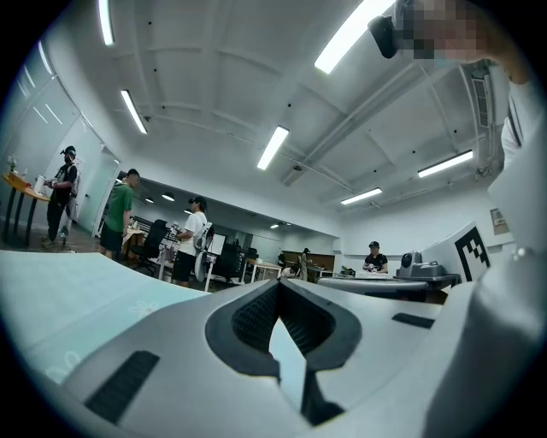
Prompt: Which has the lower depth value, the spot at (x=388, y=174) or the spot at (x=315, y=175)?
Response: I'd say the spot at (x=388, y=174).

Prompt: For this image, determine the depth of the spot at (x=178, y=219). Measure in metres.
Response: 4.71 m.

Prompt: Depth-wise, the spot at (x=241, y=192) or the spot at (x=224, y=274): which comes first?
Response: The spot at (x=224, y=274).

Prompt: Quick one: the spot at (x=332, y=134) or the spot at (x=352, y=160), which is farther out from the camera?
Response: I think the spot at (x=352, y=160).

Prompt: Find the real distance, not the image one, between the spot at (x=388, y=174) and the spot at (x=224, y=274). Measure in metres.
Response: I get 4.69 m.

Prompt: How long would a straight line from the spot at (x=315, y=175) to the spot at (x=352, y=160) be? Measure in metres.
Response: About 1.18 m apart.

